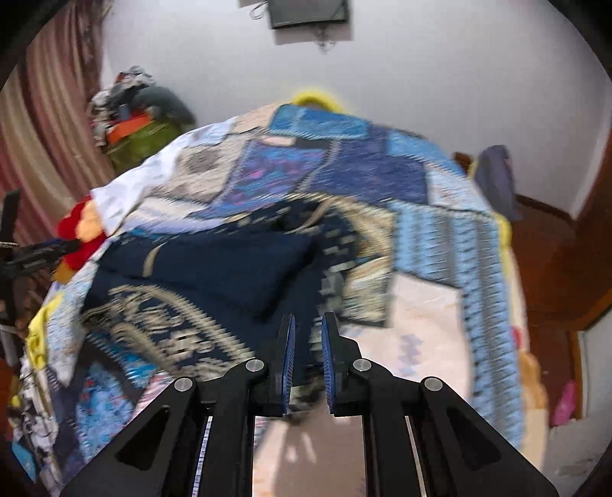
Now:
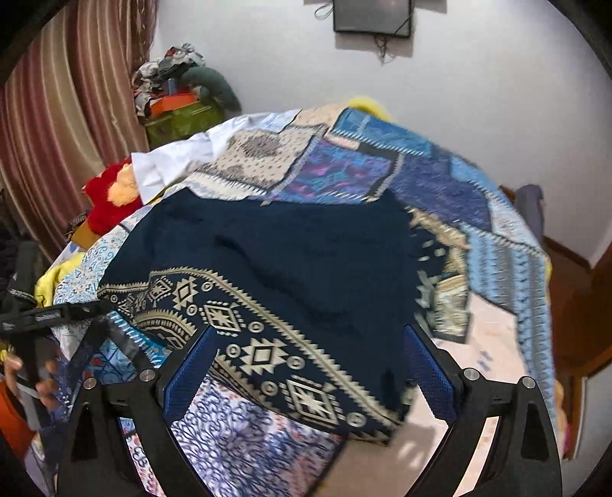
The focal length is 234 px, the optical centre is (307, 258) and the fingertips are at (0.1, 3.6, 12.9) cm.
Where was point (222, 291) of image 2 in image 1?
[157, 299]
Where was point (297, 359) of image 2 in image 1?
[208, 343]
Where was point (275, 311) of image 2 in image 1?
[192, 308]
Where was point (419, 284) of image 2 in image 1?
[322, 275]
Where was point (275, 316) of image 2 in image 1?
[193, 310]
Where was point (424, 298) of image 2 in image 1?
[324, 287]
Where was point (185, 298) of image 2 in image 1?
[133, 309]
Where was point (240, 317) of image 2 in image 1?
[167, 316]
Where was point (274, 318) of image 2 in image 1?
[192, 312]
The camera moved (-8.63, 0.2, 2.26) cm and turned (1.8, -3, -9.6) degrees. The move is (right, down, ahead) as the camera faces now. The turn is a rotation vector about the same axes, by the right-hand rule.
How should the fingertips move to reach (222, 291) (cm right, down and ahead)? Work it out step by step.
Match in image 1: (157, 299)
Lens distortion: too large to triangulate
Depth by eye ≈ 22.9 cm
Right of the camera ≈ -8.8 cm
Down from the camera ≈ 3.4 cm
Offset = (right, down, depth) - fingertips = (-8.8, 3.4, 22.9) - (0.1, 3.6, 12.9) = (-8.9, -0.2, 10.0) cm
If I closed now, would that point be between the fingertips? no
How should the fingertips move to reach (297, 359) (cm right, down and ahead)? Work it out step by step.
Match in image 1: (208, 343)
Lens distortion: too large to triangulate
Depth by eye ≈ 17.9 cm
Right of the camera ≈ -0.8 cm
Down from the camera ≈ 8.3 cm
Offset = (right, down, depth) - fingertips = (-0.8, 8.3, 17.9) - (0.1, 3.6, 12.9) = (-0.9, 4.7, 5.0) cm
If I closed now, would that point be between the fingertips? no
